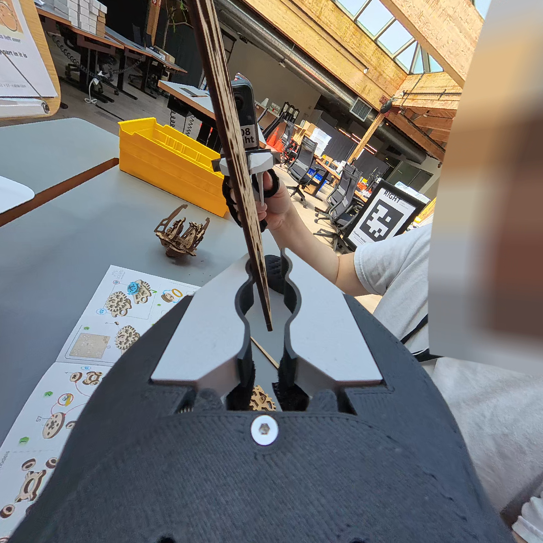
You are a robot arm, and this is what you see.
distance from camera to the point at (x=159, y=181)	56.5 centimeters
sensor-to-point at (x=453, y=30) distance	336.3 centimeters
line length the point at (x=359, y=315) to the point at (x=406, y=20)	519.0 centimeters
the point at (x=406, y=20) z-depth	327.2 centimeters
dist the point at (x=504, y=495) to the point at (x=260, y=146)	186.1 centimeters
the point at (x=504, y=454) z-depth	25.2 centimeters
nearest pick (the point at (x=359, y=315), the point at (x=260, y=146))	The point at (x=359, y=315)
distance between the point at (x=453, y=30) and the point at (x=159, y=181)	526.8 centimeters
